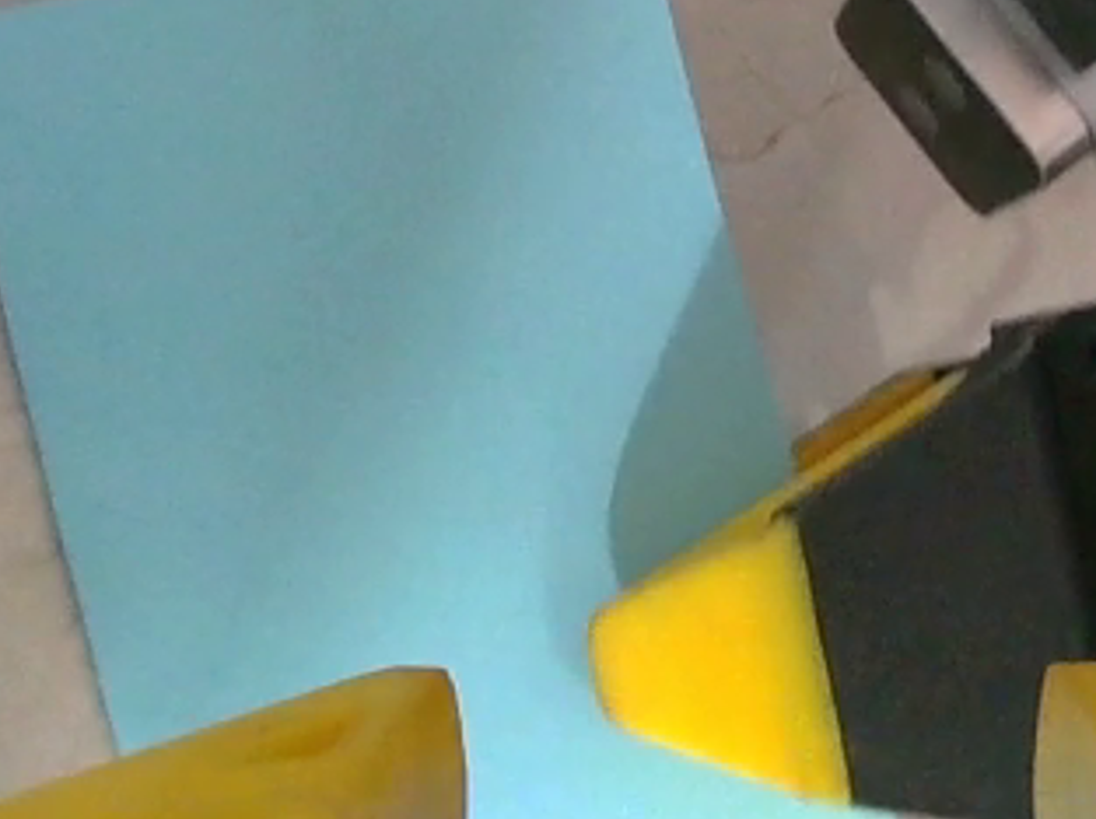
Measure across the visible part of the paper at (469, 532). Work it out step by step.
True size ~ 9.8 cm
Edges: (90, 632), (781, 451)
Apparent size = sqrt((781 - 90)**2 + (632 - 451)**2) = 714 px
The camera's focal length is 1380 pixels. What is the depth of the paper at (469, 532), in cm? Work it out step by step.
Depth = focal length * true size / apparent size = 1380 * 9.8 / 714 = 18.9 cm
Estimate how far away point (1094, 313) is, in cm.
17.5
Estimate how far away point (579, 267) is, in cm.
19.8
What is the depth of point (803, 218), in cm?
29.2
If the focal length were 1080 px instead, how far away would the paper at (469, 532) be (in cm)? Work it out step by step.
Depth = focal length * true size / apparent size = 1080 * 9.8 / 714 = 14.8 cm
